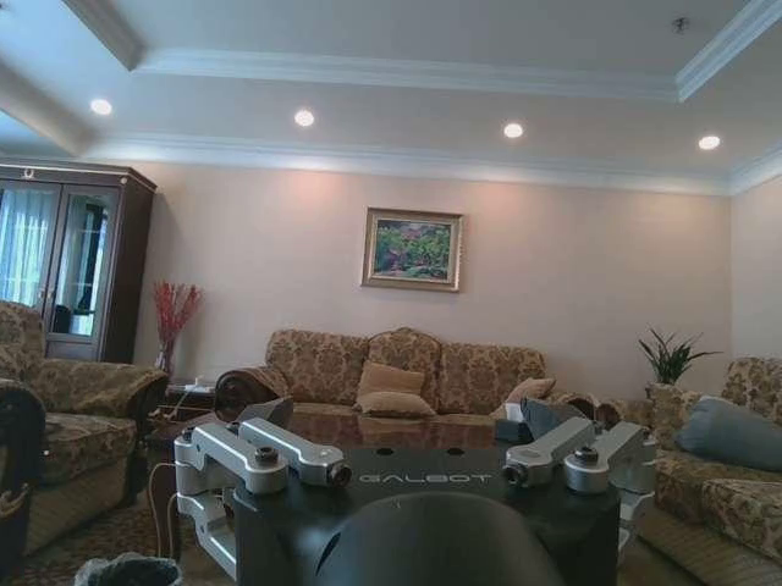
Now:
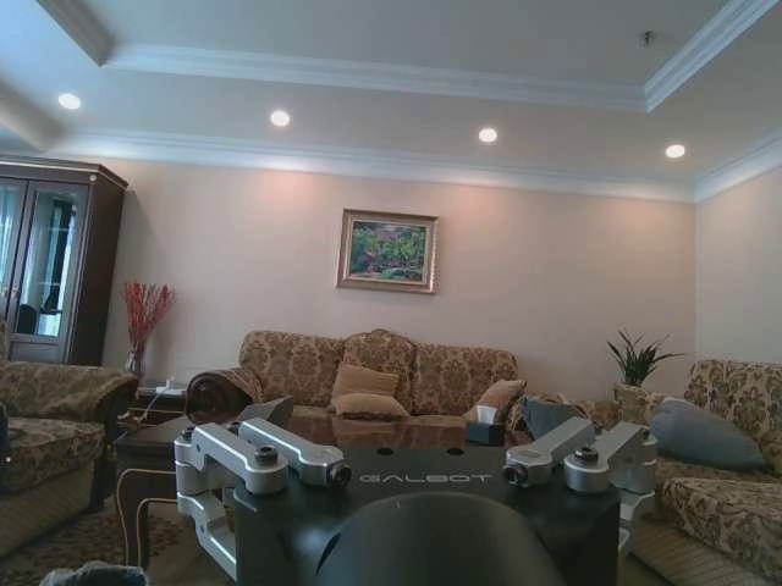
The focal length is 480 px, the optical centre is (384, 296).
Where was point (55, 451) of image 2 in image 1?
[90, 445]
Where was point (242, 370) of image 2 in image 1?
[268, 368]
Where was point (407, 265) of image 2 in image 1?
[432, 263]
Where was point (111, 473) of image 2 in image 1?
[143, 467]
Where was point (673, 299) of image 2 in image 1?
[708, 296]
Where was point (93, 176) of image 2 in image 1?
[123, 179]
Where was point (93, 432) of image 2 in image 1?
[125, 428]
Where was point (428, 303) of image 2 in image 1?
[453, 301]
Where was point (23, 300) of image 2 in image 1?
[58, 301]
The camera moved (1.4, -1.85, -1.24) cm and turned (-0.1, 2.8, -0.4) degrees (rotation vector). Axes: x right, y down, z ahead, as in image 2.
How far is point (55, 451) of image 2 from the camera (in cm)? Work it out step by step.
Match in image 1: (90, 445)
Lens distortion: small
Without the rotation = (90, 445) rotated by (0.1, -2.8, 0.4) degrees = (56, 447)
Disparity in y = 447 - 451 = -4 px, too small to triangulate
Depth by eye ~ 180.7 cm
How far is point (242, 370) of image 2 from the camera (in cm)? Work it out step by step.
Match in image 1: (268, 368)
Lens distortion: small
Without the rotation = (268, 368) rotated by (0.1, -2.8, 0.4) degrees = (242, 367)
Disparity in y = 367 - 370 = -3 px, too small to triangulate
Depth by eye ~ 331.8 cm
